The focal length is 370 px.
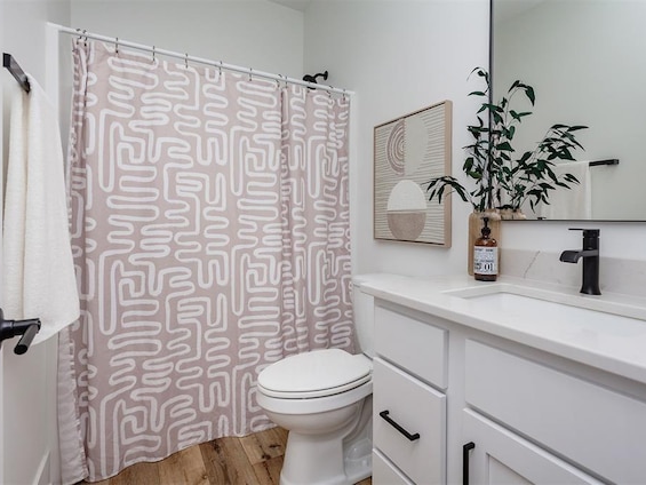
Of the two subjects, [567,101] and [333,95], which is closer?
[567,101]

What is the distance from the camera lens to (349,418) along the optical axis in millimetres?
1450

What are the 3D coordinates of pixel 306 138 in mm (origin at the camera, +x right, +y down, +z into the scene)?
(-85, -568, 2013)

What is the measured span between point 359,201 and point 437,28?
930 mm

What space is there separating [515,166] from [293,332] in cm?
134

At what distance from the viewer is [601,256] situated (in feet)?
3.28

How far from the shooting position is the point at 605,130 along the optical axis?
100 centimetres

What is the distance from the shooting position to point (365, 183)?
2.06 meters

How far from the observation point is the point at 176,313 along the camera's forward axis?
173cm

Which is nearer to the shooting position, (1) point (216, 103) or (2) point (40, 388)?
(2) point (40, 388)

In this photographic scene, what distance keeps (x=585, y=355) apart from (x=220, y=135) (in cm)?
169

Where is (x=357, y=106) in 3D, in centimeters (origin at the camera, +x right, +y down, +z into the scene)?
(20, -79, 212)

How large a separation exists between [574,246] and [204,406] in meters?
1.71

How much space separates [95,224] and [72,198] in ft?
0.44

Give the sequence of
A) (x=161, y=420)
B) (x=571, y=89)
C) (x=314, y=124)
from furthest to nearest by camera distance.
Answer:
(x=314, y=124) > (x=161, y=420) > (x=571, y=89)

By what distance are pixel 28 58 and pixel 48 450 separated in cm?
144

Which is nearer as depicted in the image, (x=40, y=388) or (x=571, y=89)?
(x=571, y=89)

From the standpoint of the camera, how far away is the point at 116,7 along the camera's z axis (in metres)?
2.15

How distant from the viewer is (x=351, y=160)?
2141mm

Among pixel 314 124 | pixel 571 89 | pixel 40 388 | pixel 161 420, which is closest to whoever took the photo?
pixel 571 89

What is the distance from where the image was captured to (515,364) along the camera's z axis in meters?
0.67

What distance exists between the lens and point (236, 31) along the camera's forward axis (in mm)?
2473

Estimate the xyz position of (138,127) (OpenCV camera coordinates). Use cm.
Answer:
(-80, -50, 163)
